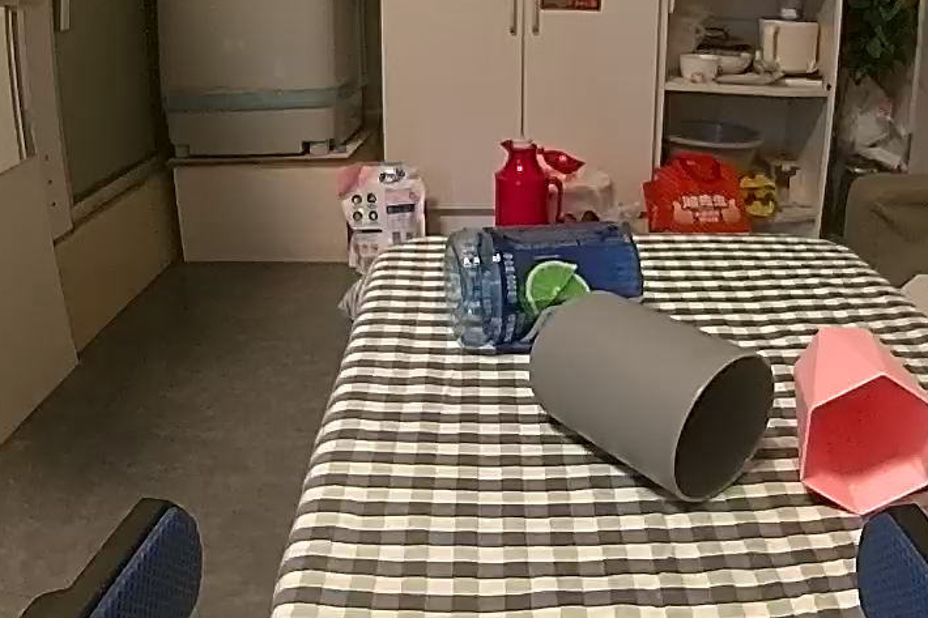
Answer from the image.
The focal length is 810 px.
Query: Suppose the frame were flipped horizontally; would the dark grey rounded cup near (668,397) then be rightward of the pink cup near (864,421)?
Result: yes
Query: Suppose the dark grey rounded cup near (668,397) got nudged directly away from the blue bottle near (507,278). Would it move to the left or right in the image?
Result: right
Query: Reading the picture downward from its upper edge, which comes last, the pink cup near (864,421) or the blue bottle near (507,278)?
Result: the pink cup
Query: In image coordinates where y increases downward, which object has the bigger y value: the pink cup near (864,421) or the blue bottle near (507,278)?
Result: the pink cup
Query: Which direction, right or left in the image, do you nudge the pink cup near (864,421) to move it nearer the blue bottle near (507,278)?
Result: left
